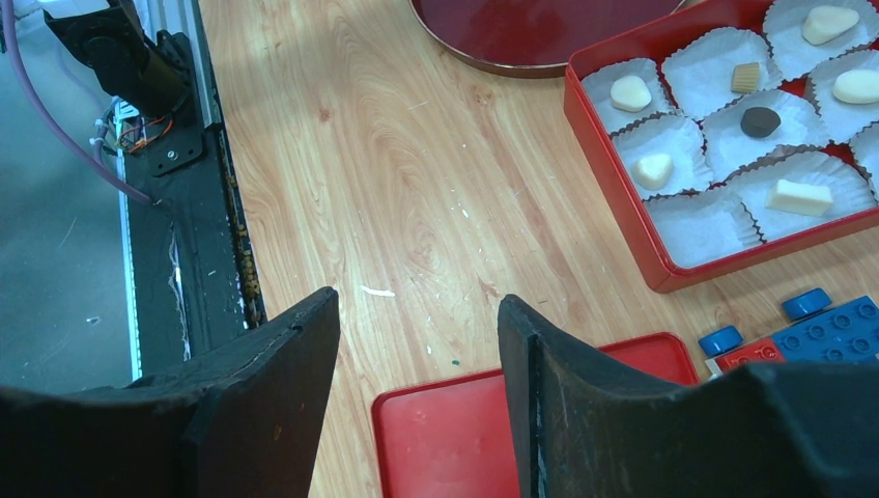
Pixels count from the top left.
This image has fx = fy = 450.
how far left-right is the round plate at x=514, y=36 relative to the hand
Give it in centimetres.
8.5 cm right.

How far apart are the jaw tips and the blue block at x=834, y=336? Give it in centimetres.
28.7 cm.

how much distance between gripper fingers and the red box at x=667, y=35
Give it in centimetres.
36.1 cm.

fingertips to the red lid at x=444, y=436 under 10 cm? (Y/N)
N.

Say the depth of the round plate. Give it in centimetres.
44.8 cm.

